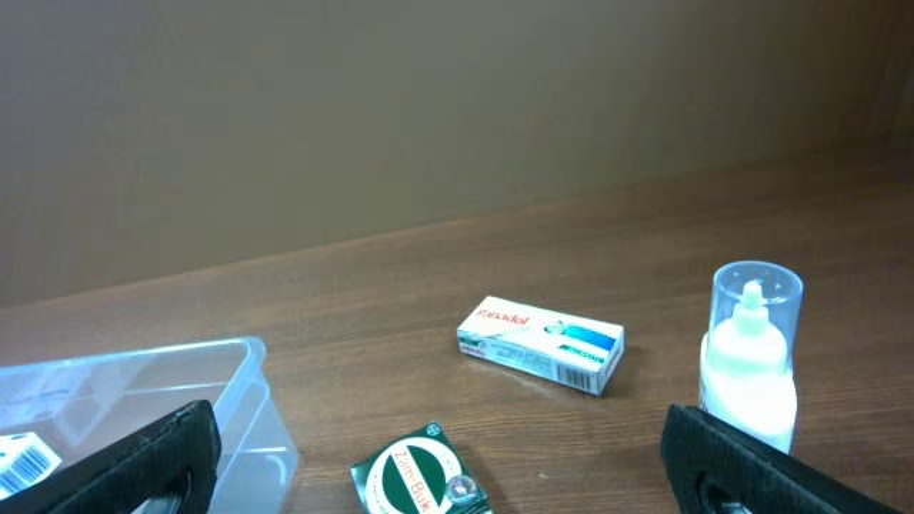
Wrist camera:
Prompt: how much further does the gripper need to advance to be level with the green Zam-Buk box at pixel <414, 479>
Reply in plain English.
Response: The approach depth from the fingertips to the green Zam-Buk box at pixel <414, 479> is about 0.113 m.

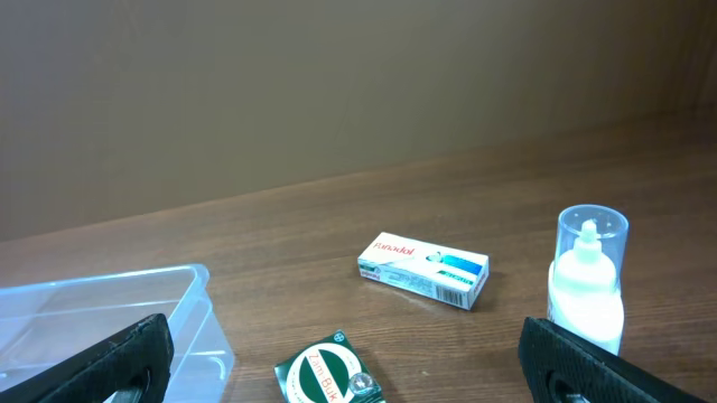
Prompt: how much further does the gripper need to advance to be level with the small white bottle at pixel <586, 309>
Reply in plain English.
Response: The approach depth from the fingertips to the small white bottle is about 0.072 m.

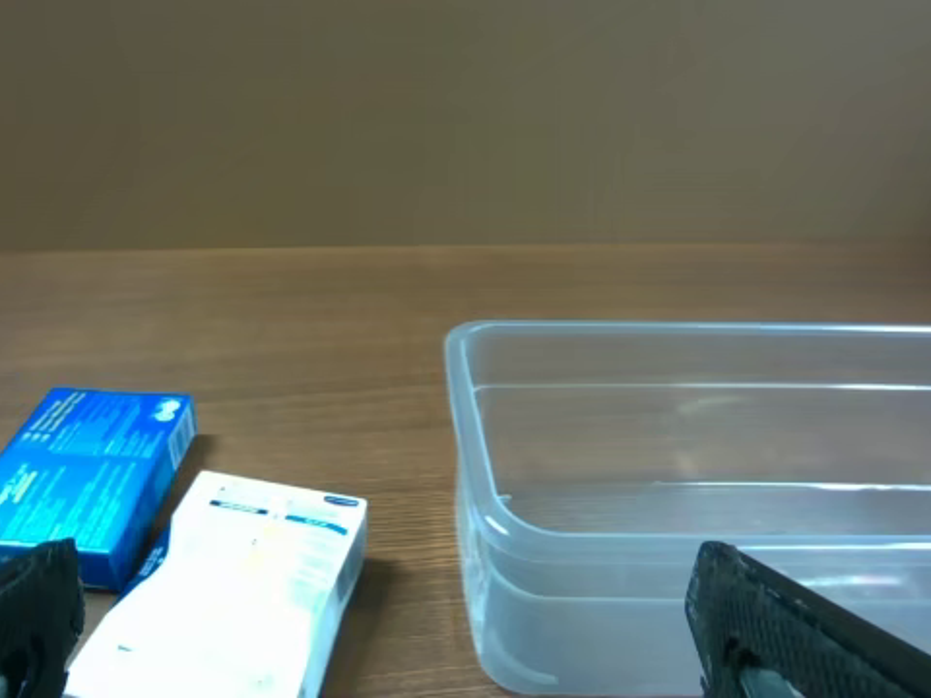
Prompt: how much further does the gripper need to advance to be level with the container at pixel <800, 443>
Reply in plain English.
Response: The approach depth from the fingertips to the container is about 0.209 m.

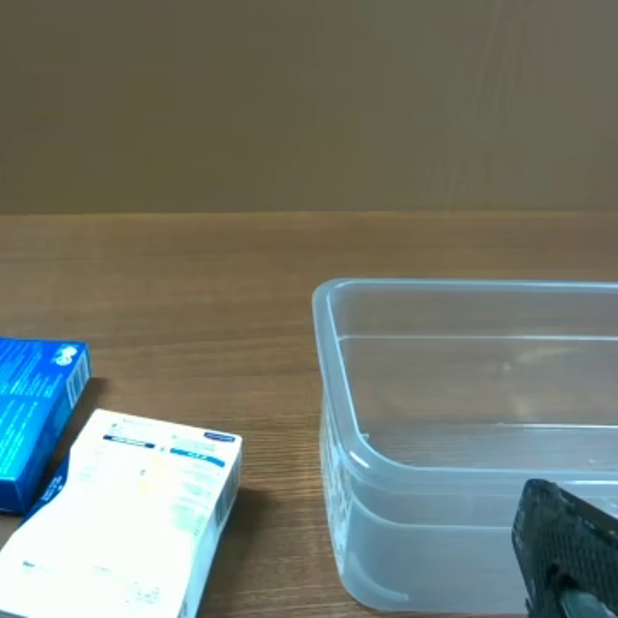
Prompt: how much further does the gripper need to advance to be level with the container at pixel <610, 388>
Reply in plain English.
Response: The approach depth from the fingertips to the container is about 0.207 m.

